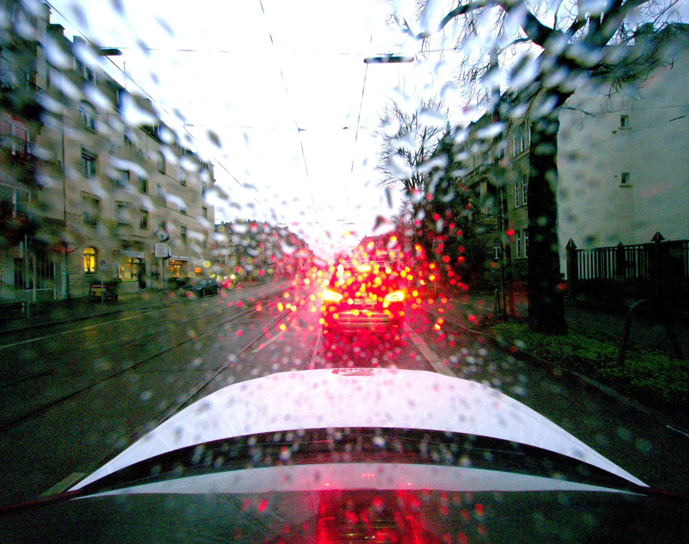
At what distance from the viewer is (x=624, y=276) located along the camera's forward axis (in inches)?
357

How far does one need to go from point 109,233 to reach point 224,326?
65.6 feet

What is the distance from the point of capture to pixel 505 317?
6.47 m

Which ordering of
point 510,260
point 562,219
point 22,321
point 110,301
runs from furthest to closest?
point 562,219
point 110,301
point 22,321
point 510,260

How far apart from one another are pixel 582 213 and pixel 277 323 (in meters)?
20.7

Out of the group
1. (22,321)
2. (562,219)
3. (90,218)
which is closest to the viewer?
(22,321)

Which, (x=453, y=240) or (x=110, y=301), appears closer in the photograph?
(x=110, y=301)

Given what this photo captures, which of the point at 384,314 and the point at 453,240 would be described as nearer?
the point at 384,314

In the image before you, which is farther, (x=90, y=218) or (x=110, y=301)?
(x=90, y=218)

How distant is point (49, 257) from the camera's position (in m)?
16.1

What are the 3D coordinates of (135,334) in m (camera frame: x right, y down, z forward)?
(-5.71, 1.68, 6.89)

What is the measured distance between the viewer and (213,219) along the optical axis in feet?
124

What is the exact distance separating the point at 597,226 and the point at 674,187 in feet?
12.9

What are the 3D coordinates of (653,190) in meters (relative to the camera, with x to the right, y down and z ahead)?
(19.36, -5.04, 16.39)

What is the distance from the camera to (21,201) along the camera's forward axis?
49.7 feet

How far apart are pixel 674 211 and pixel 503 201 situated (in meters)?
17.8

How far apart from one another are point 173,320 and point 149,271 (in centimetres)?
2006

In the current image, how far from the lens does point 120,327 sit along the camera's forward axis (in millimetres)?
8103

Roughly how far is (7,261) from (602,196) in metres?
35.7

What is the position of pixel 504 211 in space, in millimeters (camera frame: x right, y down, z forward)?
(3999, -1506, 6659)

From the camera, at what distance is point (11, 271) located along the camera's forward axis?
13921mm

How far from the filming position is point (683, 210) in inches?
592

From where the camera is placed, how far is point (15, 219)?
13483 millimetres
